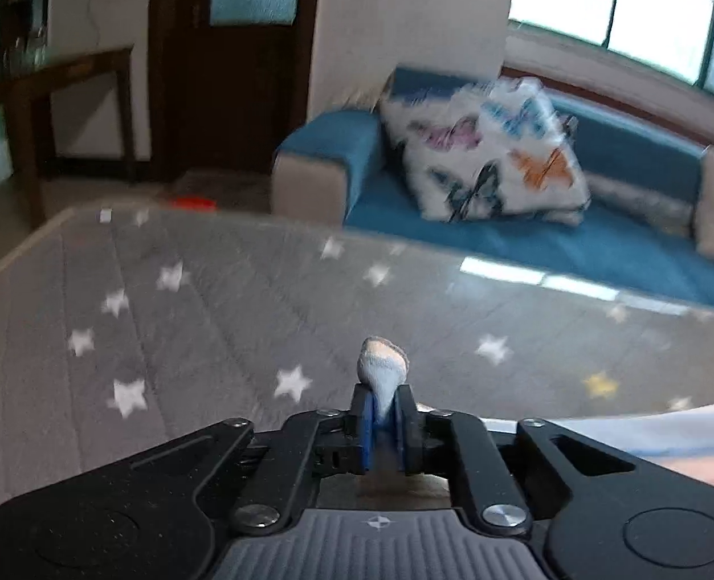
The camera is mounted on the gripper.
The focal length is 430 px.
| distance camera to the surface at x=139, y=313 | 10.7 in. |
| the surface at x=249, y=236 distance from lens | 14.5 in. |
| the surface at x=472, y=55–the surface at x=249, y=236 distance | 59.0 in. |
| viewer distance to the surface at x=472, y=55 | 57.1 in. |
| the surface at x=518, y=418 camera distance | 9.0 in. |
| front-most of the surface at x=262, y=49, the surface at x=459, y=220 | The surface at x=459, y=220. |
